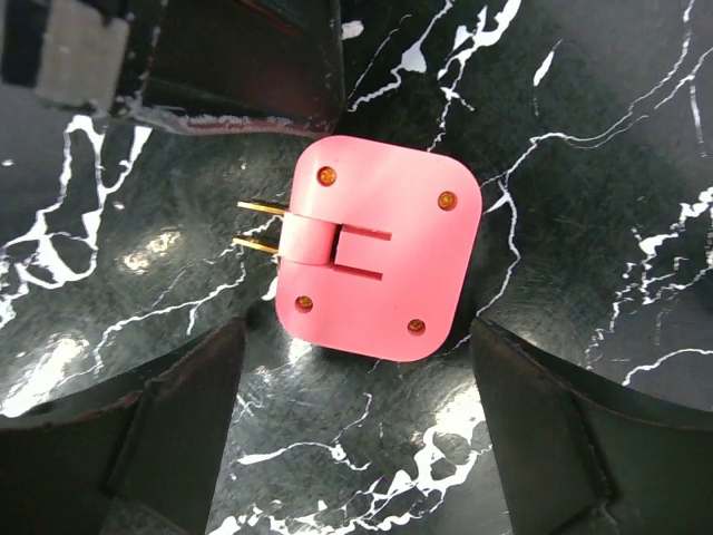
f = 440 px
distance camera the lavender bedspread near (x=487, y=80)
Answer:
I don't see a lavender bedspread.
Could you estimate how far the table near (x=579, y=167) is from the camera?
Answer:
About 5.4 inches.
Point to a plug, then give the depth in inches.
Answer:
(x=379, y=251), 5.1 inches
